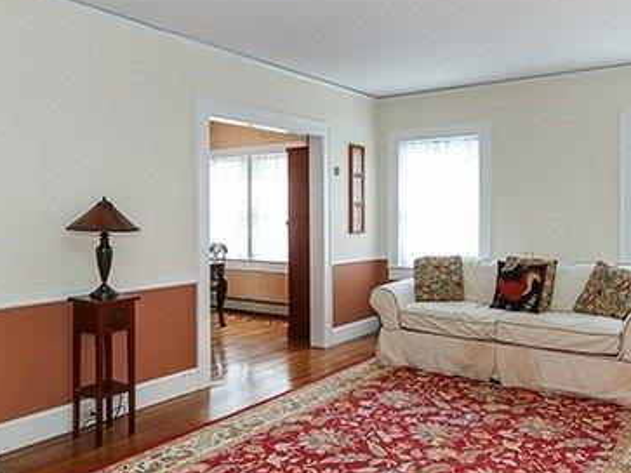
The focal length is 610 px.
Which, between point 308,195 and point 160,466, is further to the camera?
point 308,195

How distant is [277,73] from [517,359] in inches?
120

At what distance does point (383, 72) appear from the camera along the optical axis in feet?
18.0

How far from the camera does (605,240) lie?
17.3 ft

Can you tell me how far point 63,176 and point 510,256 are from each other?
3.70 m

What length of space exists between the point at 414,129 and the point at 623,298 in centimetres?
290

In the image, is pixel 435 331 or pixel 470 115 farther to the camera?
pixel 470 115

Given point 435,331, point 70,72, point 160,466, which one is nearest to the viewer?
point 160,466

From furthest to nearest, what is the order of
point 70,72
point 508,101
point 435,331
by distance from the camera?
point 508,101
point 435,331
point 70,72

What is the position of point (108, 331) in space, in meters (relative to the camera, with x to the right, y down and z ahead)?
(-1.19, 0.55, 3.56)

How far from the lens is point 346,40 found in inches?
179

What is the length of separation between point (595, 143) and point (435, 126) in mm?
1579

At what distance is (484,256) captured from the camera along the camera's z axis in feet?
19.4

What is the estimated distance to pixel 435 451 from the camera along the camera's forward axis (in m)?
3.16

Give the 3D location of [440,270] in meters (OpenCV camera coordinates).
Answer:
(1.10, 0.30, 5.32)

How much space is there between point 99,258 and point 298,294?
9.38 ft

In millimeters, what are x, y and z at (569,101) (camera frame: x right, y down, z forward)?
(2279, -1203, 5481)

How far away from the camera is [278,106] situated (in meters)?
5.34

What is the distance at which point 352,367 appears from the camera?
502 centimetres

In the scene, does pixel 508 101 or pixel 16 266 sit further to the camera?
pixel 508 101

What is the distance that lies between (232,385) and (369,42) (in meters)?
2.75

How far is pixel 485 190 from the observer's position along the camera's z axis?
5.95 m

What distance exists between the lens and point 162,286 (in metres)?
4.28
